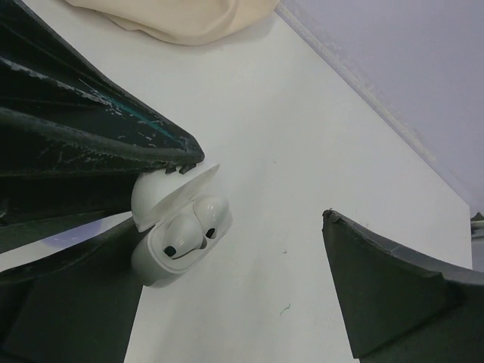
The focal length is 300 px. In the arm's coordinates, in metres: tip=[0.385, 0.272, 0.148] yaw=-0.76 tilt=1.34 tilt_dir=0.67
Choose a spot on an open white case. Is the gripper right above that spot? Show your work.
Open white case: pixel (178, 234)
Where the gripper would land: (159, 255)
Gap right in the image: about -0.040 m, after correcting for the viewing angle (in raw pixels, the point is right of the landing spot)
Gap up in the image: about -0.020 m, after correcting for the viewing angle (in raw pixels, the point is above the landing spot)
Image right, in the arm's axes = (cos(yaw), sin(yaw)) = (cos(-0.76), sin(-0.76)) = (0.725, -0.689)
Image up, in the arm's axes = (-sin(yaw), cos(yaw)) = (0.689, 0.725)
Move = gap right * image right + gap up * image up = -0.040 * (0.725, -0.689) + (-0.020) * (0.689, 0.725) = (-0.043, 0.013) m
Target = tip + move = (0.385, 0.272) + (-0.043, 0.013) = (0.342, 0.285) m
Distance to move = sqrt((-0.043)^2 + 0.013^2) = 0.045 m
Lined up (within 0.02 m)? 0.045 >= 0.02, so no
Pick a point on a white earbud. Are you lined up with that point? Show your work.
White earbud: pixel (208, 214)
Where the gripper would land: (159, 255)
Gap right in the image: about -0.026 m, after correcting for the viewing angle (in raw pixels, the point is right of the landing spot)
Gap up in the image: about -0.010 m, after correcting for the viewing angle (in raw pixels, the point is above the landing spot)
Image right, in the arm's axes = (cos(yaw), sin(yaw)) = (cos(-0.76), sin(-0.76)) = (0.725, -0.689)
Image up, in the arm's axes = (-sin(yaw), cos(yaw)) = (0.689, 0.725)
Move = gap right * image right + gap up * image up = -0.026 * (0.725, -0.689) + (-0.010) * (0.689, 0.725) = (-0.026, 0.011) m
Target = tip + move = (0.385, 0.272) + (-0.026, 0.011) = (0.359, 0.283) m
Distance to move = sqrt((-0.026)^2 + 0.011^2) = 0.028 m
Lined up (within 0.02 m)? 0.028 >= 0.02, so no
